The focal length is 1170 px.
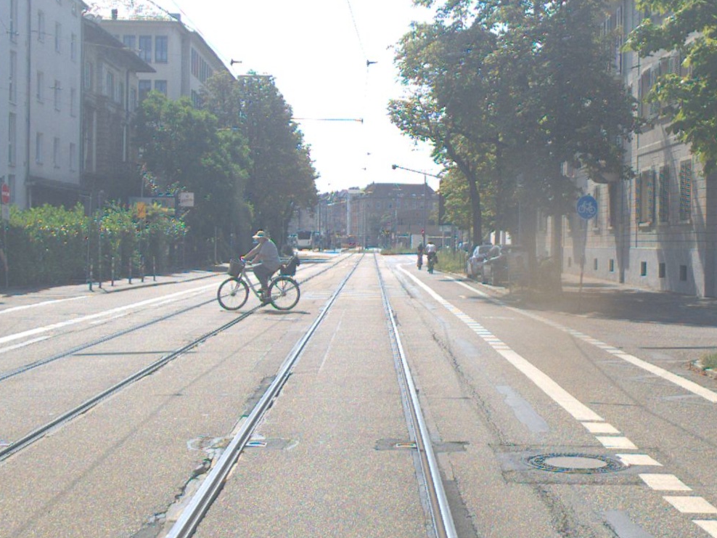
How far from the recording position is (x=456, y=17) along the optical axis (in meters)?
41.9

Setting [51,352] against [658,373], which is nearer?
[658,373]

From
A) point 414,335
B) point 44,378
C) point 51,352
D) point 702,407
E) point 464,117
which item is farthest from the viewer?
point 464,117

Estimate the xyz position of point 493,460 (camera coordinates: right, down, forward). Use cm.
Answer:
(96, 129, 827)

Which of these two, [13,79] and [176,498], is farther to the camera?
[13,79]

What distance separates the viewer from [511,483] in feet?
25.1

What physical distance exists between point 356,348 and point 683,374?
480cm

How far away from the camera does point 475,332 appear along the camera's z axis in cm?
2037

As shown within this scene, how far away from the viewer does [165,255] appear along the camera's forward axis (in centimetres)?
5870

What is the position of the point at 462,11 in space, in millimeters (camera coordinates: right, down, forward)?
(3753, -8797, 41835)

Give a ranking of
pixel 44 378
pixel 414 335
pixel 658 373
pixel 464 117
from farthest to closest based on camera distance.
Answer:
pixel 464 117
pixel 414 335
pixel 658 373
pixel 44 378

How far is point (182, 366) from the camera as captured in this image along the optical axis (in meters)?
14.4

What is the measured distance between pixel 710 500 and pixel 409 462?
2.17 m

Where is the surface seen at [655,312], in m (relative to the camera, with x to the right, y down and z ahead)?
(7.28, 1.01, 28.36)

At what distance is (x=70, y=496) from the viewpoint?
713 cm

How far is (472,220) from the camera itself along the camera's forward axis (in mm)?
64193

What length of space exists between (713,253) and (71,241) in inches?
850

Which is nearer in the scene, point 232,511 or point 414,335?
point 232,511

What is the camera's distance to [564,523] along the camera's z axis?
649 centimetres

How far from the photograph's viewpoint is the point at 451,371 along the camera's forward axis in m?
14.2

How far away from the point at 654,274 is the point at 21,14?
3251cm

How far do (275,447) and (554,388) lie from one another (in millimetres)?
4568

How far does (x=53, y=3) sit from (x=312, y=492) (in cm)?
5721
